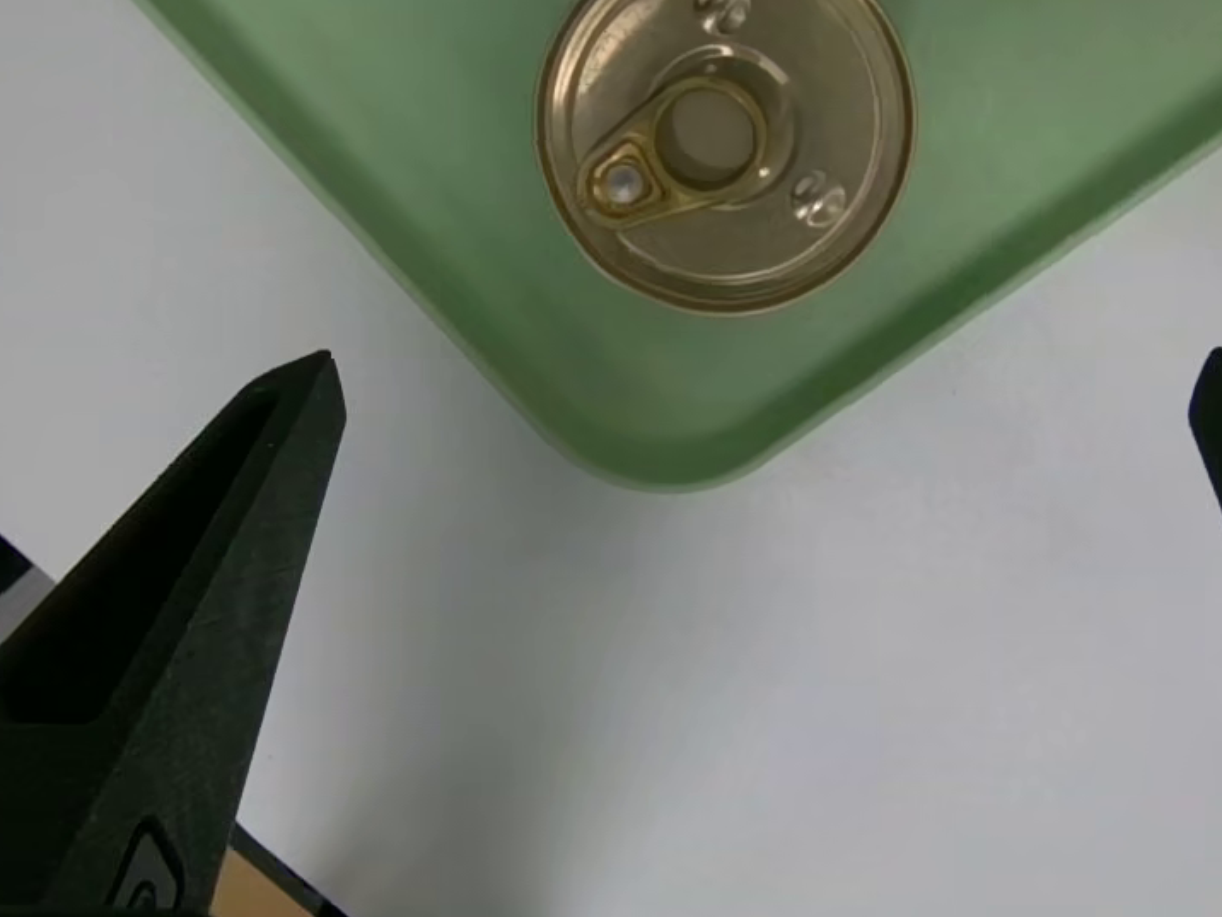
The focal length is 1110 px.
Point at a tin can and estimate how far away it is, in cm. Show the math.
Position in the image: (722, 87)
Opposite edges: (562, 214), (891, 26)
Span in pixels = sqrt((891 - 562)**2 + (214 - 26)**2) = 379 px
Physical span ~ 6.4 cm
Distance from the camera = focal length * physical span / span in pixels = 1110 * 6.4 / 379 = 18.7 cm
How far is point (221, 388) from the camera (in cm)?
26.1
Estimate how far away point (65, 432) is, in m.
0.27
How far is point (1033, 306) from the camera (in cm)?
23.7
